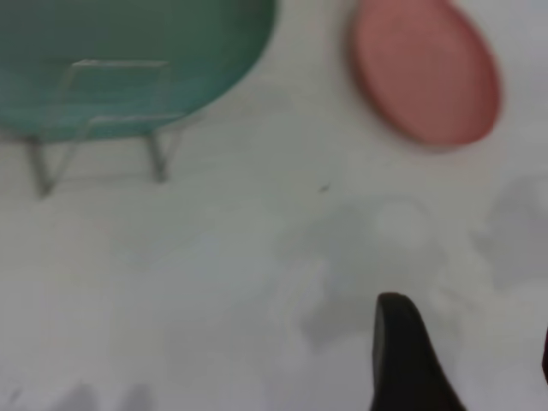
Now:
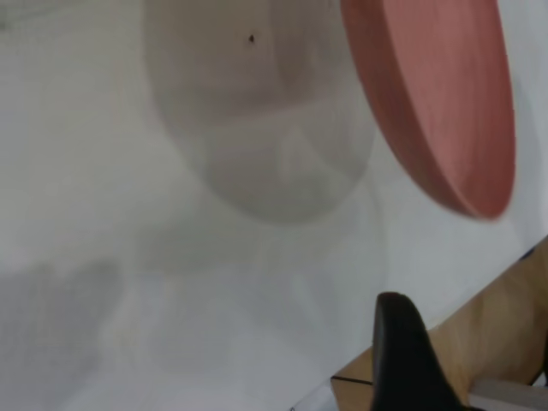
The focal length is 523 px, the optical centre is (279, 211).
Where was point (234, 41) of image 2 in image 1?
[309, 193]
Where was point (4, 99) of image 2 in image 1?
[158, 227]
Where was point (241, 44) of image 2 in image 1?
[315, 195]
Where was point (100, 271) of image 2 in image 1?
[206, 343]
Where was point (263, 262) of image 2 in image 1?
[331, 356]
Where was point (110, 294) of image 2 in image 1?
[211, 362]
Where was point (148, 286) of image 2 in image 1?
[239, 361]
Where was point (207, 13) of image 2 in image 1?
[290, 176]
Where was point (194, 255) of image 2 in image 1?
[275, 342]
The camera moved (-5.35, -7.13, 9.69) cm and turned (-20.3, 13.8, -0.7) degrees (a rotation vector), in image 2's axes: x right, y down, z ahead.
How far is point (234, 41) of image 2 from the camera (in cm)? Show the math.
In image 1: (309, 193)
Lens distortion: small
With the camera's turn undone = (309, 193) rotated by (20.3, -13.8, 0.7) degrees = (179, -7)
Parallax in x = 179 - 234 = -55 px
Pixels from centre = 179 - 279 = -100 px
Depth = (focal length × move right - pixels from centre × move ahead) / parallax = (523 × (-5.35) - (-100) × 9.69) / (-55) = (-2798.05 - (-969)) / (-55) = -1829.05 / (-55) = 33.3 cm
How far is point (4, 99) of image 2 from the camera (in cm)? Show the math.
In image 1: (158, 227)
Lens distortion: small
With the camera's turn undone = (158, 227) rotated by (20.3, -13.8, 0.7) degrees = (2, 24)
Parallax in y = 24 - 99 = -75 px
Pixels from centre = 24 - 211 = -187 px
Depth = (focal length × move down - pixels from centre × move ahead) / parallax = (523 × (-7.13) - (-187) × 9.69) / (-75) = (-3728.99 - (-1812.03)) / (-75) = -1916.96 / (-75) = 25.6 cm
